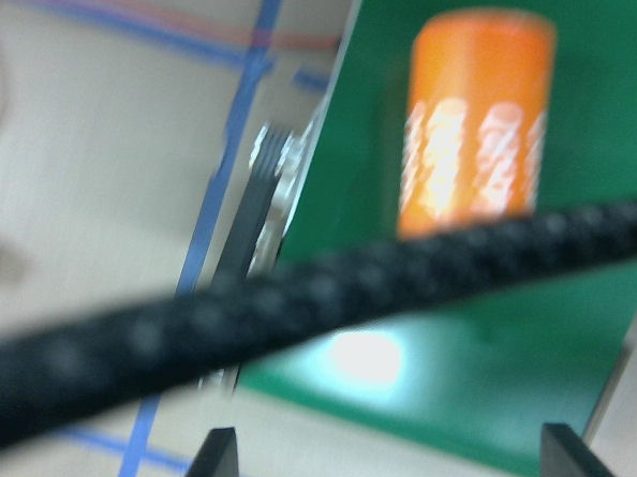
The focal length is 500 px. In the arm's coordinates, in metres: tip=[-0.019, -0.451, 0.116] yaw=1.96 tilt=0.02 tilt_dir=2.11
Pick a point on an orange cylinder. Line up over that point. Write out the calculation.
Orange cylinder: at (483, 61)
Going straight down, the gripper lands at: (374, 378)
Offset right in the picture ≈ 0.038 m
Offset up in the picture ≈ 0.123 m
Picture right, in the arm's axes = (cos(yaw), sin(yaw)) = (cos(1.96), sin(1.96)) = (-0.379, 0.925)
Picture up, in the arm's axes = (-sin(yaw), cos(yaw)) = (-0.925, -0.379)
Move = offset right × picture right + offset up × picture up = 0.038 × (-0.379, 0.925) + 0.123 × (-0.925, -0.379) = (-0.128, -0.011) m
Goal = tip + move = (-0.019, -0.451) + (-0.128, -0.011) = (-0.147, -0.462) m
Distance to move = √((-0.128)² + (-0.011)²) = 0.128 m
Lined up before the move (within 0.02 m)? 0.128 ≥ 0.02, so no
